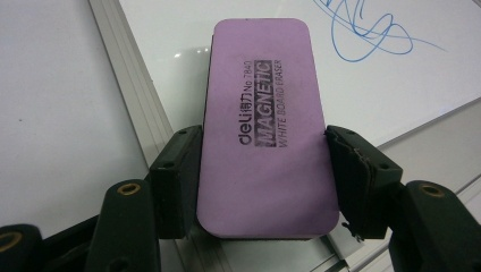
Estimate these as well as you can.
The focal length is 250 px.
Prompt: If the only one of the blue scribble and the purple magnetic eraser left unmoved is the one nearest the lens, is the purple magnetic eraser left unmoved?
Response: yes

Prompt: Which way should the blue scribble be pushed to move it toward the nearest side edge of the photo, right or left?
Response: right

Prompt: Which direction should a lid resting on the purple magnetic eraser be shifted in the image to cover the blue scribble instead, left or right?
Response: right

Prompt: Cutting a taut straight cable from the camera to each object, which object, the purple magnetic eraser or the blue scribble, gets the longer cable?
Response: the blue scribble

